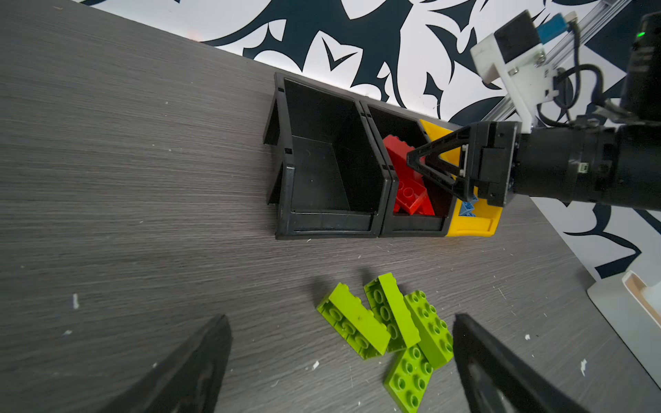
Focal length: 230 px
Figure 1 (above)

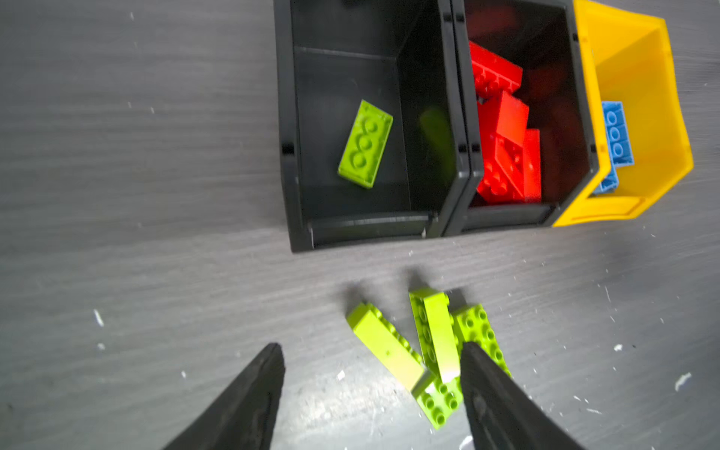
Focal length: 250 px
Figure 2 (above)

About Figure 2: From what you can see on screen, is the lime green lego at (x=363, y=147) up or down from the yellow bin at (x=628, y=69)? down
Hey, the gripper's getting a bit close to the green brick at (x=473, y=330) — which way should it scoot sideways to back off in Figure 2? left
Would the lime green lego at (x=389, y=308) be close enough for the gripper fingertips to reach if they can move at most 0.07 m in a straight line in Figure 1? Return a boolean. false
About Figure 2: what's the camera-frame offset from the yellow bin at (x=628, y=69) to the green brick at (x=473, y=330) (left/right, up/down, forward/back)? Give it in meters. left by 0.184 m; down by 0.237 m; back by 0.048 m
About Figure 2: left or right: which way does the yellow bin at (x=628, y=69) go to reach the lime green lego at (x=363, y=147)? left
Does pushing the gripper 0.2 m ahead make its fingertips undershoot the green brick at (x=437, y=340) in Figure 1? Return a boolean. false
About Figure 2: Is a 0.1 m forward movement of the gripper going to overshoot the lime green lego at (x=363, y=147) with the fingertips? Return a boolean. false
